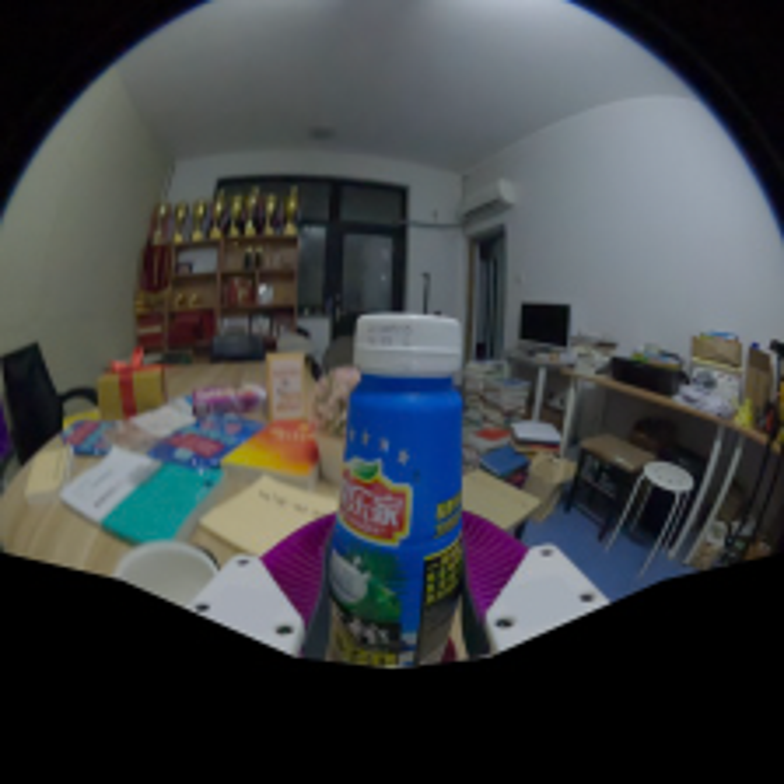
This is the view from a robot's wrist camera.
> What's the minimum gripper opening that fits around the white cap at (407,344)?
roughly 0.7 inches
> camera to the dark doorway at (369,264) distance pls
I'd estimate 130.0 inches.
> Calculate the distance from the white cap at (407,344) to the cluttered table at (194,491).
14.5 inches or so.
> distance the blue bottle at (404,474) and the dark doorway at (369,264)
Approximately 139.7 inches.
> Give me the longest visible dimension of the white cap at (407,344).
I'd guess 1.3 inches.
